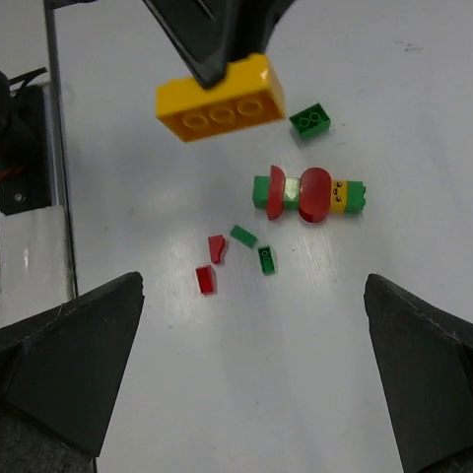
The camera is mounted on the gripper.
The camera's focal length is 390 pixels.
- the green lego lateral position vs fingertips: 6.1 cm to the right.
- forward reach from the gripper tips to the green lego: 36.7 cm.
